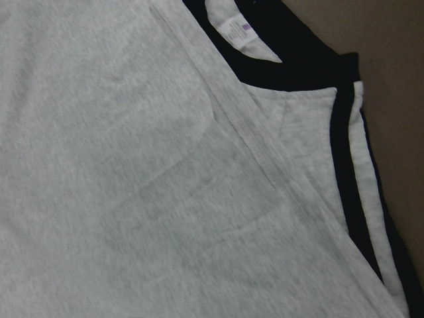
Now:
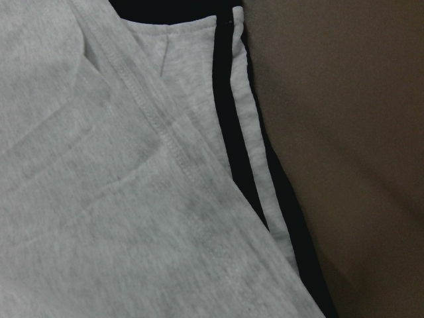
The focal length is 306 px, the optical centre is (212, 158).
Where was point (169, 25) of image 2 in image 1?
[288, 92]
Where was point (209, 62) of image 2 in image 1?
[326, 128]
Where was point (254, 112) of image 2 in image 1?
[372, 178]
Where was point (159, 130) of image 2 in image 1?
[277, 186]
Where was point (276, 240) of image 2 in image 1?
[392, 296]
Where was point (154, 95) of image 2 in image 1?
[273, 154]
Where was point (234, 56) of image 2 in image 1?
[350, 123]
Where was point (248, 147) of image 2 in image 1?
[365, 209]
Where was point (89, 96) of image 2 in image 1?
[210, 150]
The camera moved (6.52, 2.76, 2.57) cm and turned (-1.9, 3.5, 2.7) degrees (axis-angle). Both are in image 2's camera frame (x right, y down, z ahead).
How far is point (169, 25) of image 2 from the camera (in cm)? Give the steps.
Same point in image 1: (288, 92)
Lens distortion: small
Without the rotation = (288, 92) rotated by (1.9, -3.5, -2.7) degrees = (266, 79)
Parallax in x = 266 - 169 = 97 px
Pixels from centre = 266 - 212 = 54 px
Depth = (focal length * move right - pixels from centre * move ahead) / parallax = (306 * 6.52 - 54 * 2.57) / 97 = (1995.12 - 138.78) / 97 = 1856.34 / 97 = 19.1 cm
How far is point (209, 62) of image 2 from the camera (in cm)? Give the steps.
Same point in image 1: (326, 128)
Lens distortion: small
Without the rotation = (326, 128) rotated by (1.9, -3.5, -2.7) degrees = (304, 114)
Parallax in x = 304 - 209 = 95 px
Pixels from centre = 304 - 212 = 92 px
Depth = (focal length * move right - pixels from centre * move ahead) / parallax = (306 * 6.52 - 92 * 2.57) / 95 = (1995.12 - 236.44) / 95 = 1758.68 / 95 = 18.5 cm
